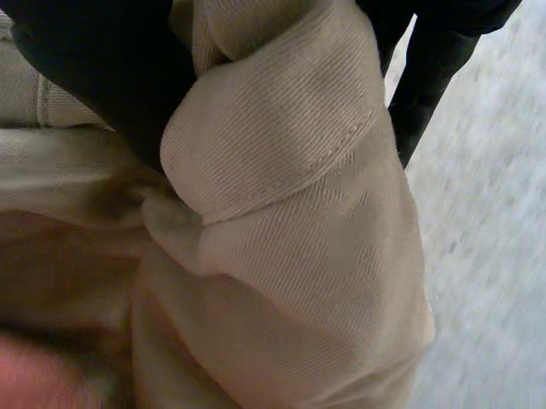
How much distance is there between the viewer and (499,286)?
44.2 cm

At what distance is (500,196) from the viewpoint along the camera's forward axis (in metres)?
0.48

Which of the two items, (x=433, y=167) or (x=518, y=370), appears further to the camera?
(x=433, y=167)

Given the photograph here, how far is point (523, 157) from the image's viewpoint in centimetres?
50.3

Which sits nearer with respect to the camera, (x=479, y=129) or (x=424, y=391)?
(x=424, y=391)

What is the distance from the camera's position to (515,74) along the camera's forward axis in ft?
1.81

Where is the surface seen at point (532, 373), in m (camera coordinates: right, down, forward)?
(0.319, 0.209, 0.405)

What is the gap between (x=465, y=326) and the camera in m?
0.43

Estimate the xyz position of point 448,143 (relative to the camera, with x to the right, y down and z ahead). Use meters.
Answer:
(0.277, -0.091, 0.519)

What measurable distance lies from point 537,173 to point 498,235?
12.0cm

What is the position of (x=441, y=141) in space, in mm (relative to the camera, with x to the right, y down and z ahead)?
(267, -93, 521)

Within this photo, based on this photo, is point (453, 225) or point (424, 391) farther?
point (453, 225)

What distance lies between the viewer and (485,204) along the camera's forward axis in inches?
18.96

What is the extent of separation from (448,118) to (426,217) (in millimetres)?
177

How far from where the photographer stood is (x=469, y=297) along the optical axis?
0.44m

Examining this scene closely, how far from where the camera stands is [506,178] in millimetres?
493

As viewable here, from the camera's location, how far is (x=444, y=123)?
1.744 feet

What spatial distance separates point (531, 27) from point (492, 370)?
57.2 centimetres

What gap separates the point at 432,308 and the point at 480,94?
35.9 centimetres

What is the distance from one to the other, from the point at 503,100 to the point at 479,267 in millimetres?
283

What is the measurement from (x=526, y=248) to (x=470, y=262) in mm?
81
